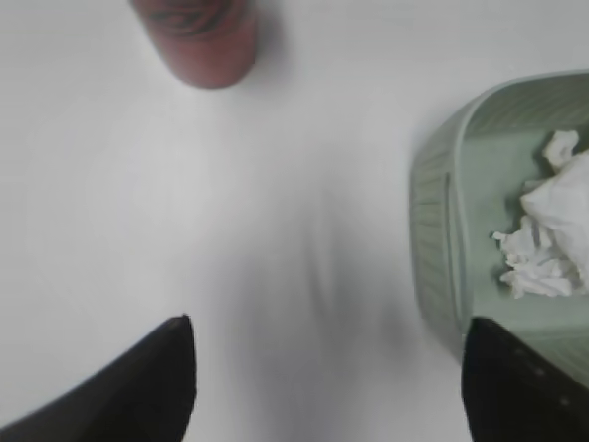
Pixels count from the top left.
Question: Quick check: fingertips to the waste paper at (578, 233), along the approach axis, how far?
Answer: Around 16.8 cm to go.

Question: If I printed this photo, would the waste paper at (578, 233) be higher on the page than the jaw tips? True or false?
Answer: True.

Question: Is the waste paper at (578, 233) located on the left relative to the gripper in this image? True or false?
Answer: False

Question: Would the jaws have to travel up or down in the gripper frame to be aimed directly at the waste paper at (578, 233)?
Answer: Move down.

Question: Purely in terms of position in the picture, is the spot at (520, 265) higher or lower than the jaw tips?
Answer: The spot at (520, 265) is higher in the picture.

